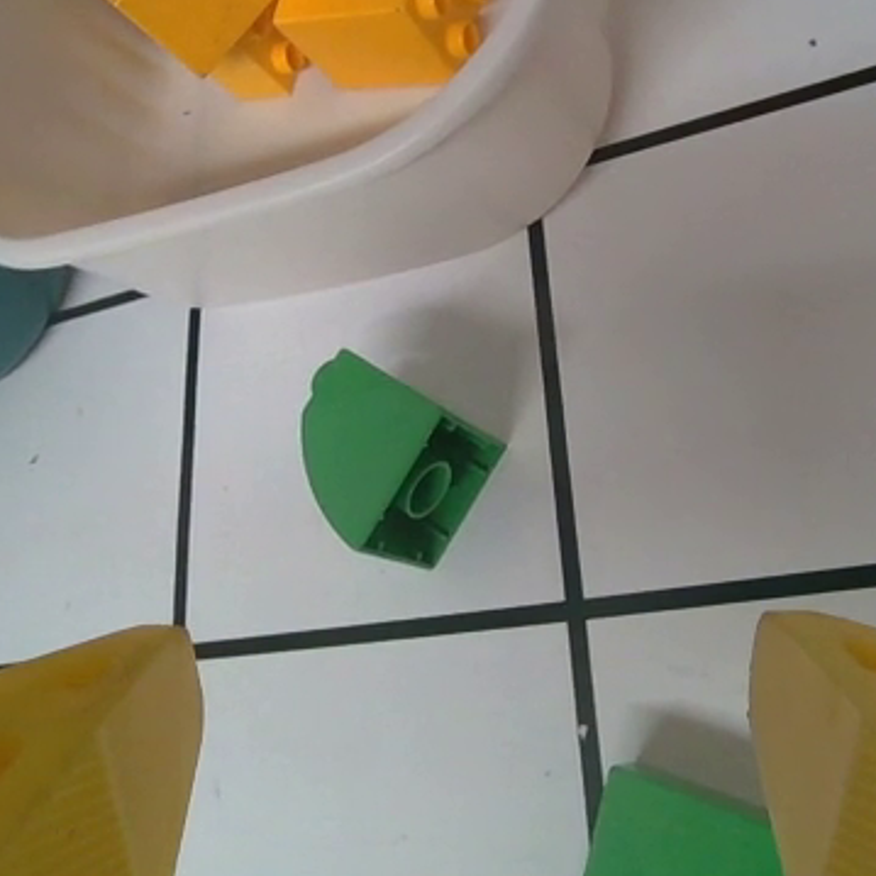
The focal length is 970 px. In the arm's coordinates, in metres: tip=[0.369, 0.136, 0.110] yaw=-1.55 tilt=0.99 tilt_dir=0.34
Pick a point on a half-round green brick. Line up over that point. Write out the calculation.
Half-round green brick: pixel (401, 464)
Where the gripper would land: (709, 722)
Offset right in the image ≈ -0.044 m
Offset up in the image ≈ 0.045 m
Image right, in the arm's axes = (cos(yaw), sin(yaw)) = (cos(-1.55), sin(-1.55)) = (0.021, -1.000)
Image up, in the arm's axes = (-sin(yaw), cos(yaw)) = (1.000, 0.021)
Move = offset right * image right + offset up * image up = -0.044 * (0.021, -1.000) + 0.045 * (1.000, 0.021) = (0.044, 0.045) m
Goal = tip + move = (0.369, 0.136) + (0.044, 0.045) = (0.413, 0.181) m
Length of the move = sqrt(0.044^2 + 0.045^2) = 0.063 m
Lined up before the move (within 0.02 m)? 0.063 >= 0.02, so no
